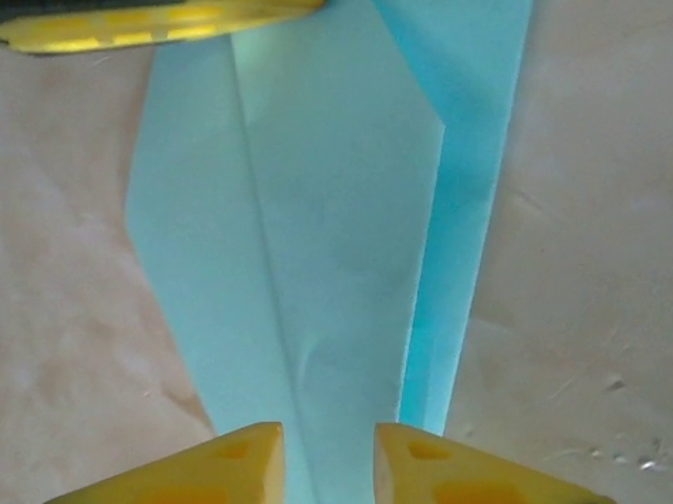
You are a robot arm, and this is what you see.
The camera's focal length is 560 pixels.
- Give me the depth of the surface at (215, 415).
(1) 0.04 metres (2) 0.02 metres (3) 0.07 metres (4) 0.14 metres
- (4)
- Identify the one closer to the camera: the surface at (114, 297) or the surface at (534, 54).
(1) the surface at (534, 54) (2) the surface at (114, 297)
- (1)
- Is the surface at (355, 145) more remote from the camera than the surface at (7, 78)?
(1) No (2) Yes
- (1)
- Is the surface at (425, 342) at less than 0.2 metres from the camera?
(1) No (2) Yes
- (2)
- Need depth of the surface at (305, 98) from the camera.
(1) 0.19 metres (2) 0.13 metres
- (2)
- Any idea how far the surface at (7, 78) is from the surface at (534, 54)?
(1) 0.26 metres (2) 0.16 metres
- (2)
